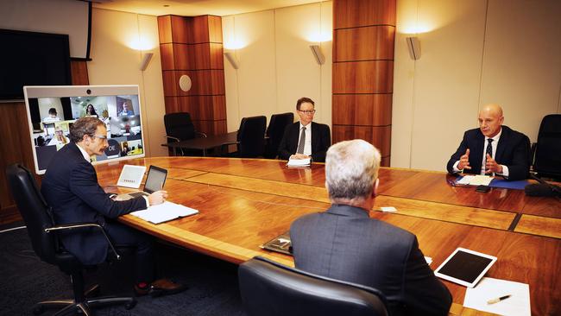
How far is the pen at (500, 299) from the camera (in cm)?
131.2
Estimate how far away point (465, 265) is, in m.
1.532
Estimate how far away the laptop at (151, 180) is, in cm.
287.7
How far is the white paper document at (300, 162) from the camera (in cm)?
360.5
